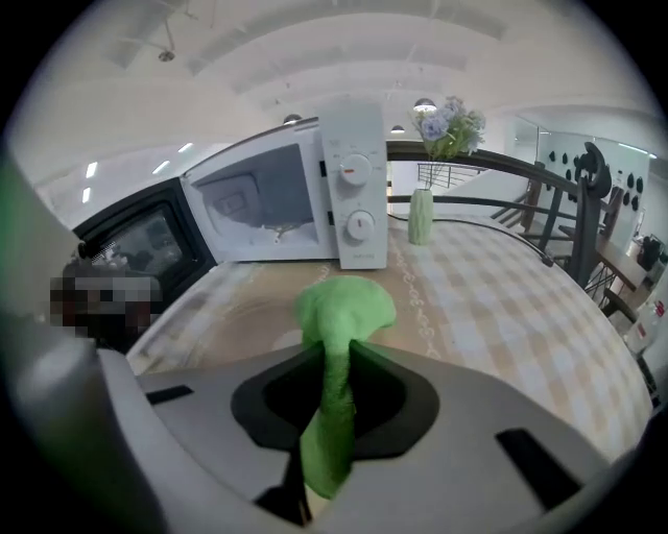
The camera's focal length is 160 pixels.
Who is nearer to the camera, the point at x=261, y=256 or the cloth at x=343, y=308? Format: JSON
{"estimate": "cloth at x=343, y=308"}
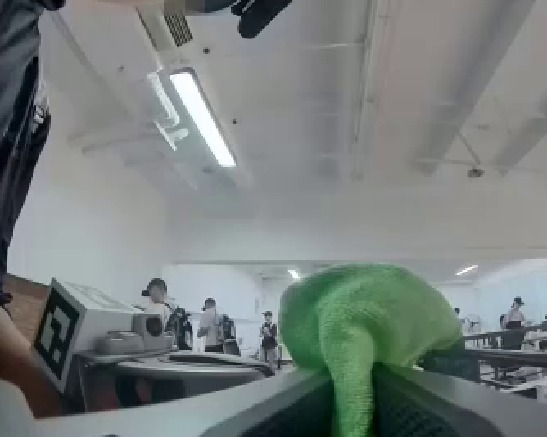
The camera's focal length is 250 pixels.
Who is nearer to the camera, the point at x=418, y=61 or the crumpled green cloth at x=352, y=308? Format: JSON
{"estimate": "crumpled green cloth at x=352, y=308"}
